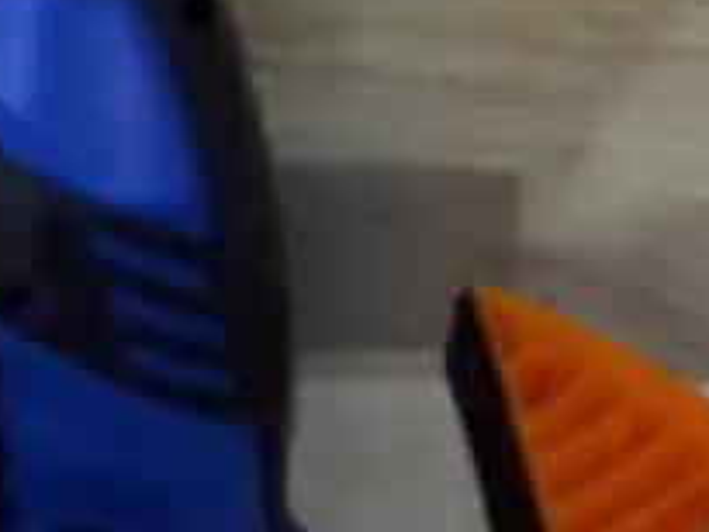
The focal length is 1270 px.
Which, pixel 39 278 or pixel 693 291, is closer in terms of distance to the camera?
pixel 39 278

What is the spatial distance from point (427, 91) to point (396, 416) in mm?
60

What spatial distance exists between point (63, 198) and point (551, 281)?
96 millimetres

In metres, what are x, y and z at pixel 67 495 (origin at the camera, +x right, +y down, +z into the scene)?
(-0.042, 0.033, 0.179)

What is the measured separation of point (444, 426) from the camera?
0.769 feet

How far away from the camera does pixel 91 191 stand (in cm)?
16.2

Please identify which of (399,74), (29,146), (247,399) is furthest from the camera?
(399,74)

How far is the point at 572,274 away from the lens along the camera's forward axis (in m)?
0.227

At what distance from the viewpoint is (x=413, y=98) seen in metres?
0.206

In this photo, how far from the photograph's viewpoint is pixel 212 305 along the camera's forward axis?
173mm

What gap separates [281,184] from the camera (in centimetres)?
20.7

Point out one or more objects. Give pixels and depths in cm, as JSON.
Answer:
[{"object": "screwdriver", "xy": [115, 402], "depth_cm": 17.4}]

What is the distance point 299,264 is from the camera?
0.214m

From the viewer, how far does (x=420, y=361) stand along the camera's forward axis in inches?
8.93

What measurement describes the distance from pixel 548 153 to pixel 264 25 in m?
0.053

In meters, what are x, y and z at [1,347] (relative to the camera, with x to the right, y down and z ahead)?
(-0.049, 0.011, 0.172)

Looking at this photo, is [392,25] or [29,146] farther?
[392,25]

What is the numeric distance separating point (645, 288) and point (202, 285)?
92 millimetres
